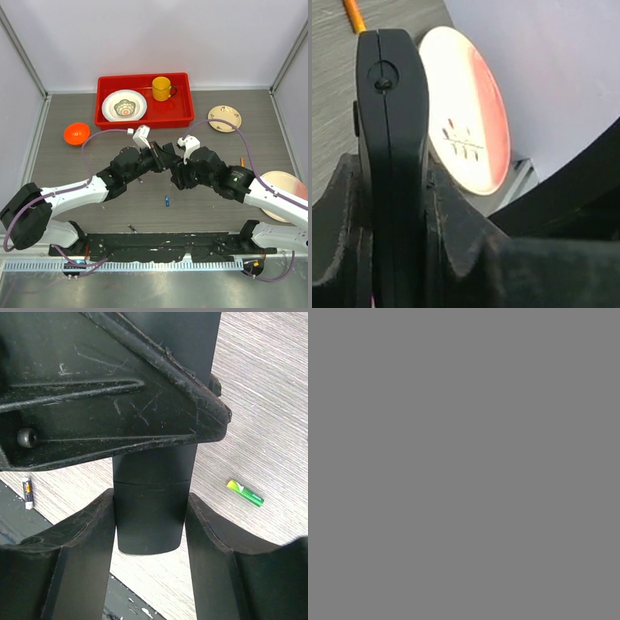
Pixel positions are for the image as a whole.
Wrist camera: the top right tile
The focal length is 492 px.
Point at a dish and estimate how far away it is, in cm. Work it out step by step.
Position in the image: (473, 105)
Opposite edges: (456, 30), (477, 195)
Size in the image = sqrt((477 - 456)^2 + (195 - 30)^2) = 166 px
Physical size ≈ 20.9 cm
Distance from the camera = focal length * physical size / size in the image = 492 * 20.9 / 166 = 61.9 cm
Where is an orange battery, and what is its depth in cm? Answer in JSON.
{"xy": [352, 10], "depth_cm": 47.3}
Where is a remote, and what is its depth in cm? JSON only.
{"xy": [391, 160], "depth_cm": 9.2}
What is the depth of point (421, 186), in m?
0.096
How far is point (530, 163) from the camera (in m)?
0.740
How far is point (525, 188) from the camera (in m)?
0.699
